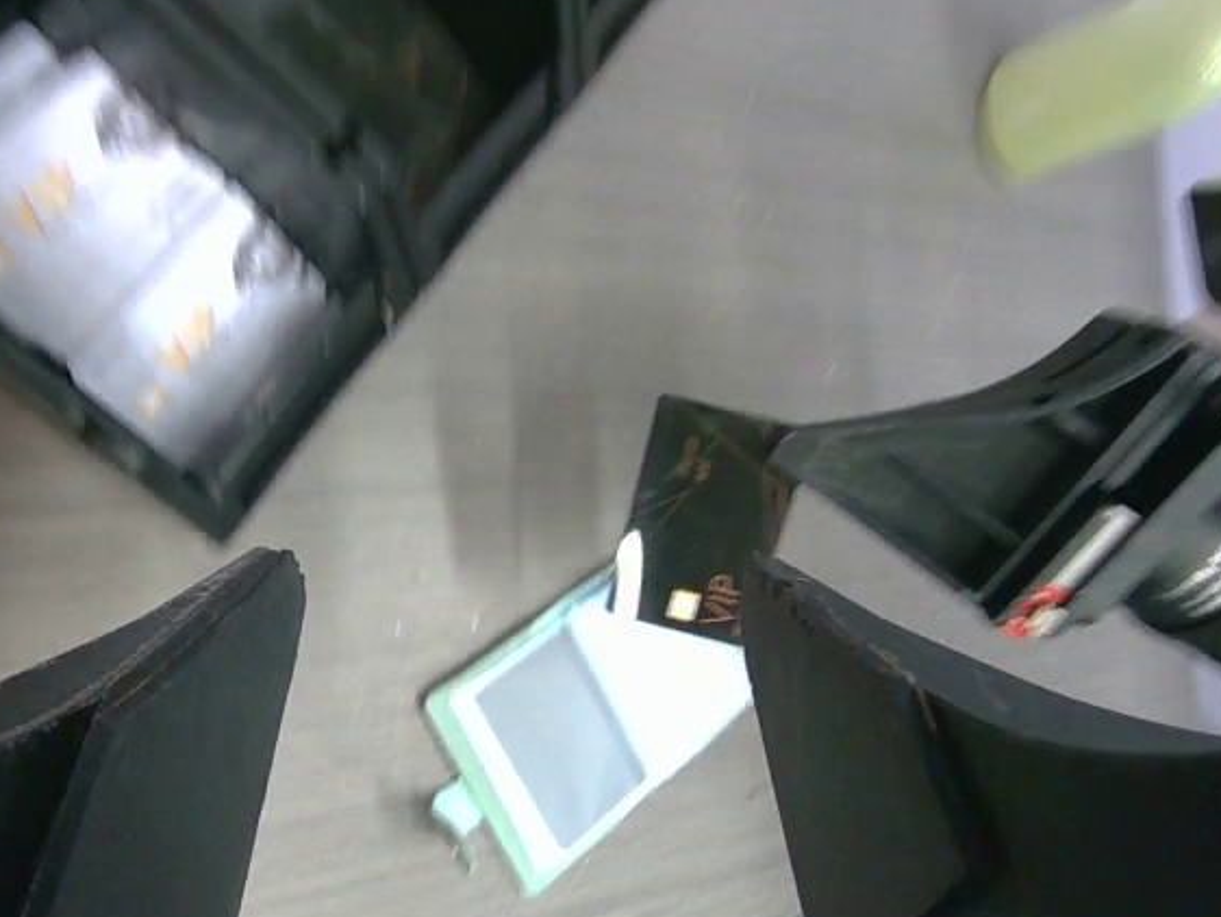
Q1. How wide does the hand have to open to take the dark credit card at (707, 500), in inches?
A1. Roughly 2.0 inches.

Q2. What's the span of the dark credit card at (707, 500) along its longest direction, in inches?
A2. Roughly 3.1 inches.

